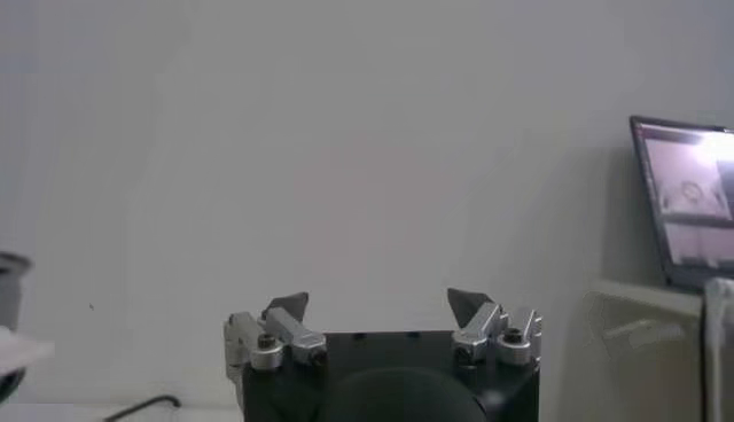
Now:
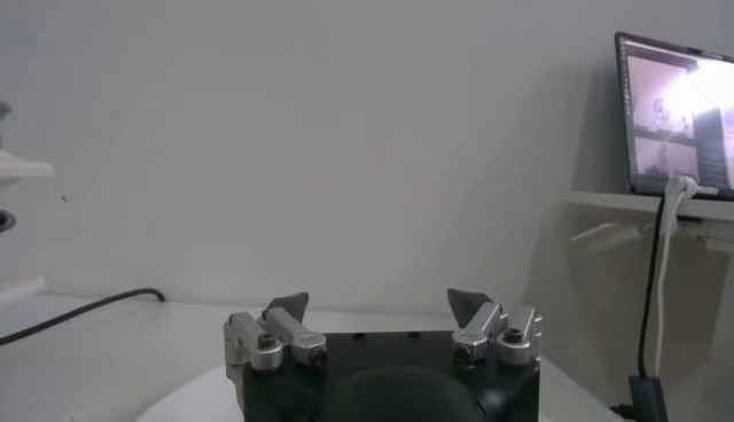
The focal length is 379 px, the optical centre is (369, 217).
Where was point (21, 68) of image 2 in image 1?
[66, 188]
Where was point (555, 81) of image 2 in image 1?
[572, 167]
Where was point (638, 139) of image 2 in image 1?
[668, 226]
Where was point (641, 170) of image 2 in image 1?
[676, 259]
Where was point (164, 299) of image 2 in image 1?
[179, 405]
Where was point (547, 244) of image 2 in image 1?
[581, 335]
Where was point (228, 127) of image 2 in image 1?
[247, 231]
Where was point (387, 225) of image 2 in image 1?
[406, 321]
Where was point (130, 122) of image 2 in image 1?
[156, 230]
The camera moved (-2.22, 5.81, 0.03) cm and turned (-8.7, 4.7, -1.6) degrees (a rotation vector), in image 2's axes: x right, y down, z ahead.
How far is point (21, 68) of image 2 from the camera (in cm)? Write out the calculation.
In image 1: (66, 188)
Lens distortion: small
Corrected for the turn = (66, 188) rotated by (8.7, -4.7, 1.6) degrees = (4, 115)
Disparity in y = 115 - 68 = 47 px
Pixels from centre = 115 - 217 = -102 px
Depth = (focal length * move down - pixels from centre * move ahead) / disparity = (379 * 5.81 - (-102) * 0.03) / 47 = (2201.99 - (-3.06)) / 47 = 2205.05 / 47 = 46.9 cm
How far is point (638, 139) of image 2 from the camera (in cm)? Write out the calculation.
In image 1: (668, 226)
Lens distortion: small
Corrected for the turn = (668, 226) rotated by (8.7, -4.7, 1.6) degrees = (623, 177)
Disparity in y = 177 - 139 = 38 px
Pixels from centre = 177 - 217 = -40 px
Depth = (focal length * move down - pixels from centre * move ahead) / disparity = (379 * 5.81 - (-40) * 0.03) / 38 = (2201.99 - (-1.2)) / 38 = 2203.19 / 38 = 58.0 cm
